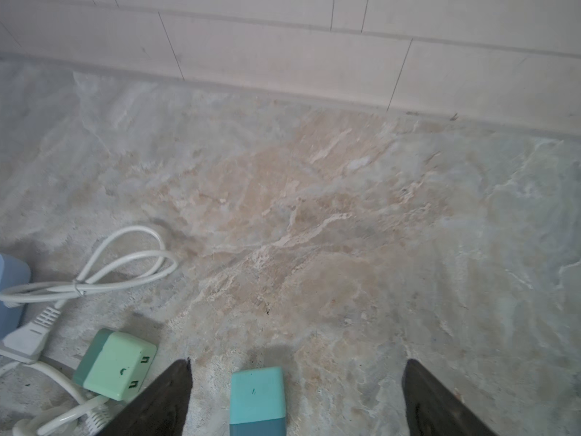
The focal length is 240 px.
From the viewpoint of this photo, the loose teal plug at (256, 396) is 7.0 in away.
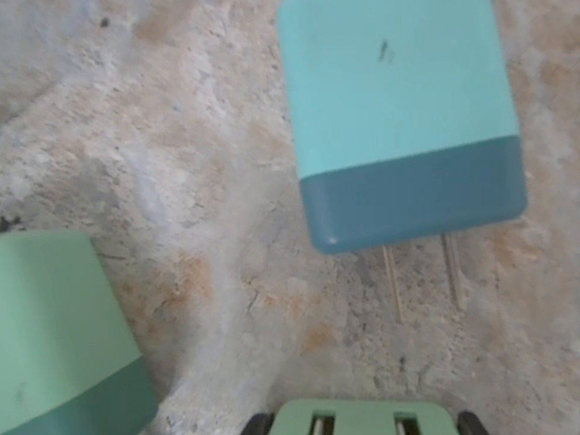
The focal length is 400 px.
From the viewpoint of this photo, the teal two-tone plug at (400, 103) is 2.7 in away.
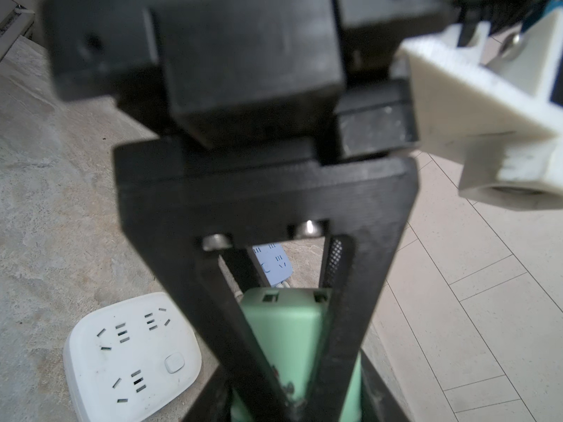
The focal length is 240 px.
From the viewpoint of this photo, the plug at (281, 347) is 2.8 in away.
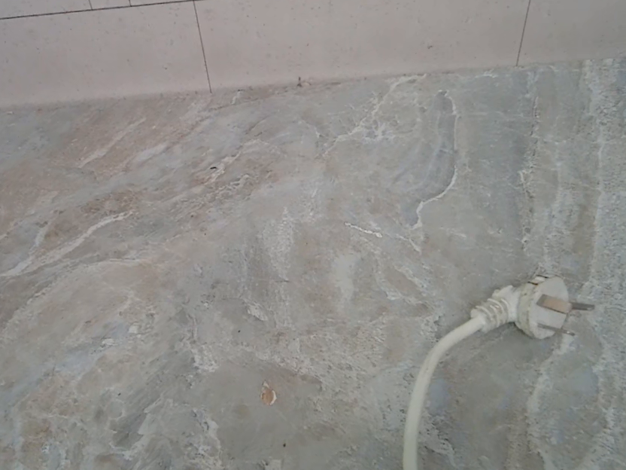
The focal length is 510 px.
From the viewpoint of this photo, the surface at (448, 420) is 10.1 in away.
